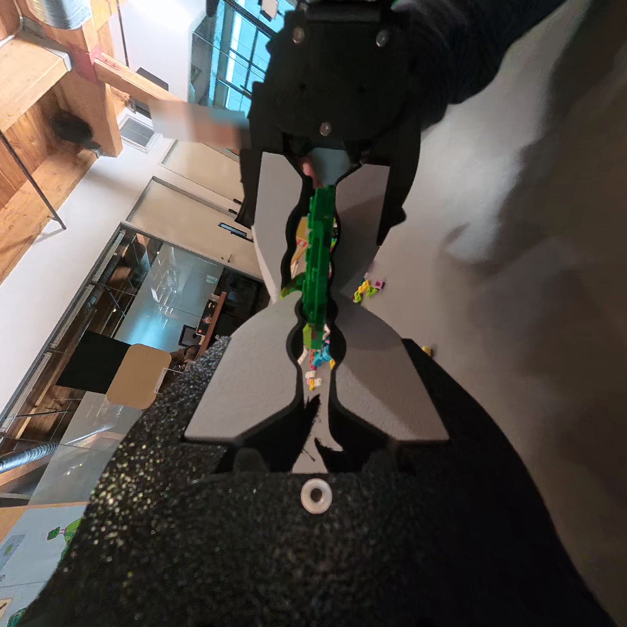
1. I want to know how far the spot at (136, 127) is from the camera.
Around 420.9cm.
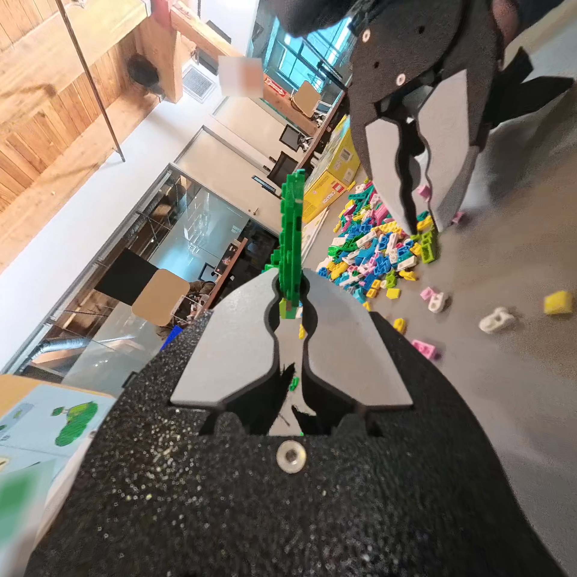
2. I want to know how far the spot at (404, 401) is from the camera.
Around 6.4cm.
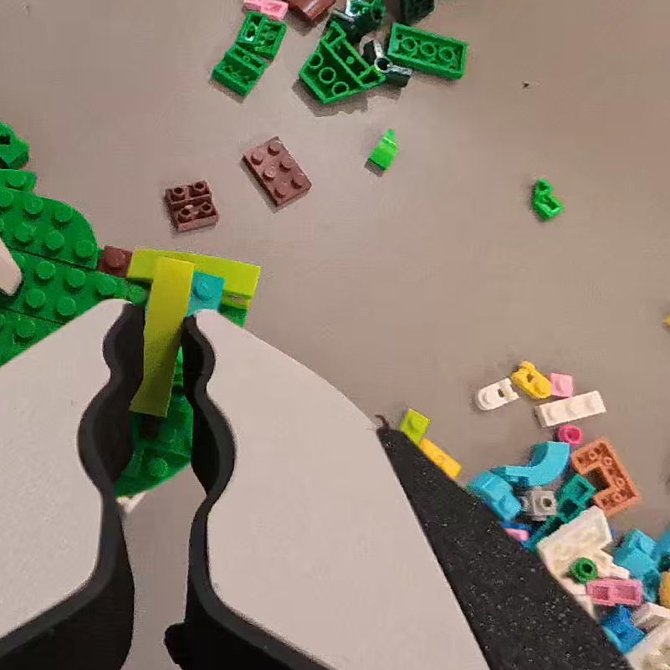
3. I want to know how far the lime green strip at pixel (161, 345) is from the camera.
Around 13.6cm.
